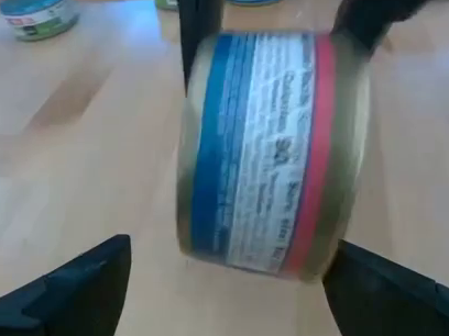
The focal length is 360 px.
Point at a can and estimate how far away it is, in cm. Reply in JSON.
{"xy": [40, 13], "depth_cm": 40.9}
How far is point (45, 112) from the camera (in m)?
0.323
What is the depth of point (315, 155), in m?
0.084
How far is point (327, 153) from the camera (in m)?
0.084
